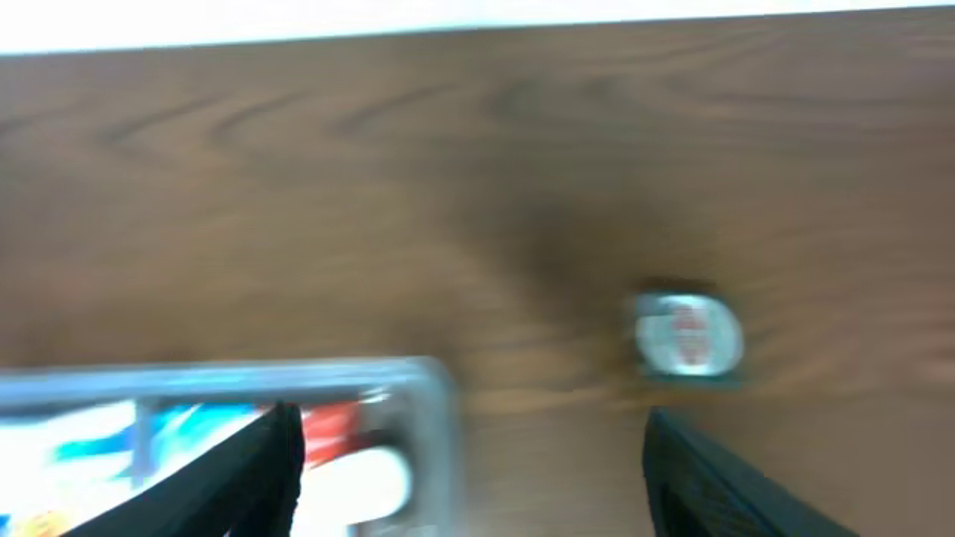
Robot self-check: advance 30cm in gripper direction; still short of the container at column 399, row 388? Answer: No
Compared with the jaws, is the container at column 399, row 388 on the left or the right? Reply in plain English. Answer: Left, judging by the image.
